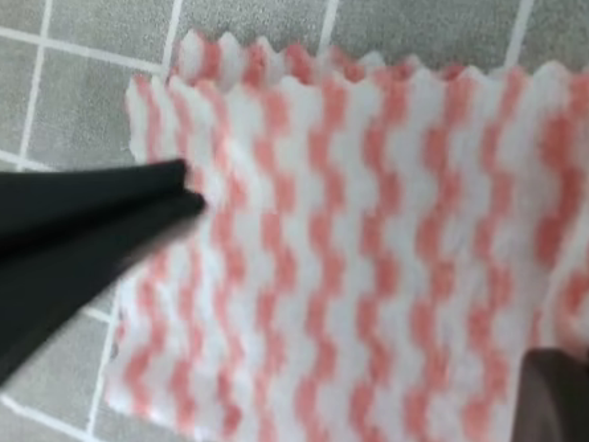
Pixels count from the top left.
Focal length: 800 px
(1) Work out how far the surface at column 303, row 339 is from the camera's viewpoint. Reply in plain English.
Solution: In this image, the depth of the surface at column 303, row 339 is roughly 209 millimetres.
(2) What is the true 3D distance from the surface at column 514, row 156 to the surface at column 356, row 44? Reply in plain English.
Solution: The straight-line distance between the surface at column 514, row 156 and the surface at column 356, row 44 is 48 millimetres.
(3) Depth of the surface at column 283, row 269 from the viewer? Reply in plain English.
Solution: From the lens, the surface at column 283, row 269 is about 211 millimetres away.
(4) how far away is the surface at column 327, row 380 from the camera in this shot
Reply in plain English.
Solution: The surface at column 327, row 380 lies at roughly 206 millimetres from the camera.
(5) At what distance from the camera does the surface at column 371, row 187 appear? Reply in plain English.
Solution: The surface at column 371, row 187 sits 201 millimetres from the camera.
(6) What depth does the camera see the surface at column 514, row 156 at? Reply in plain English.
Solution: Along the camera's viewing axis, the surface at column 514, row 156 is 188 millimetres out.
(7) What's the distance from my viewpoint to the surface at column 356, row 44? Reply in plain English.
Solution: The camera sees the surface at column 356, row 44 at a depth of 204 millimetres.
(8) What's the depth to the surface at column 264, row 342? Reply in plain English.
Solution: From where the picture was taken, the surface at column 264, row 342 is about 213 millimetres away.
